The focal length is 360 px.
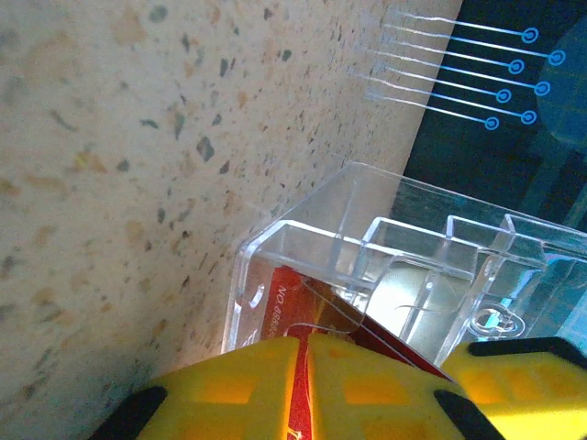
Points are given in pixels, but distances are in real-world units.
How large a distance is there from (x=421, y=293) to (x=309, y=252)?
0.120 ft

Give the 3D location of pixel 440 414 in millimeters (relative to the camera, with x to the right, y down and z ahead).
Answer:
(23, 31, 55)

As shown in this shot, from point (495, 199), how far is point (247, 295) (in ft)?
1.739

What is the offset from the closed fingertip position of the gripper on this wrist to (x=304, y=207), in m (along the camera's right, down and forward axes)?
(0.002, -0.038, 0.020)

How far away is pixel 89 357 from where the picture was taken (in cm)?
4.9

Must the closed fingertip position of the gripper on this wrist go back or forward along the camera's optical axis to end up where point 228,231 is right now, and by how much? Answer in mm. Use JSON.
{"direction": "back", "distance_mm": 18}

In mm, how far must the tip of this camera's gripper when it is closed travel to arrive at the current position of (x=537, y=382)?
73

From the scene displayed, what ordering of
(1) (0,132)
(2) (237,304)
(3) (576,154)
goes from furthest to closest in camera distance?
(3) (576,154) > (2) (237,304) > (1) (0,132)

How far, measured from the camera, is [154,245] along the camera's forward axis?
0.053 m

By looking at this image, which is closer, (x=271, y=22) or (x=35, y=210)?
(x=35, y=210)

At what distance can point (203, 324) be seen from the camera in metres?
0.079

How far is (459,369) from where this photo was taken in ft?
0.357

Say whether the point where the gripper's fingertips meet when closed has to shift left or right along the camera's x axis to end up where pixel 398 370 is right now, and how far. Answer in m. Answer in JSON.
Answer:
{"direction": "right", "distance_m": 0.019}

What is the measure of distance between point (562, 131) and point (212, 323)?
1.798 ft

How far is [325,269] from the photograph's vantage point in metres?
0.087

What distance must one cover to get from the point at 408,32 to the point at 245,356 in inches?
6.88

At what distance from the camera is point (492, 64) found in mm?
468

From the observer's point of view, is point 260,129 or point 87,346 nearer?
point 87,346

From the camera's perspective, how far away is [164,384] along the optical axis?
0.211 ft

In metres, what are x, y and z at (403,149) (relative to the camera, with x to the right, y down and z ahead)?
(0.119, -0.075, 0.386)

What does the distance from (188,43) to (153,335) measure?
0.155 feet

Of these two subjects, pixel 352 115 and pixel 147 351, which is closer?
pixel 147 351

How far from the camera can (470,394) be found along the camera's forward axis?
0.102 meters

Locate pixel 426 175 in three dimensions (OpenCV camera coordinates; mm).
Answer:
(204, -67, 543)

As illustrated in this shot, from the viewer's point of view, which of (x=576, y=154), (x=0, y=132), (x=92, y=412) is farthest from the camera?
(x=576, y=154)

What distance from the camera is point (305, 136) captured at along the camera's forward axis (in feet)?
0.316

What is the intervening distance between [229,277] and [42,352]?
4.4cm
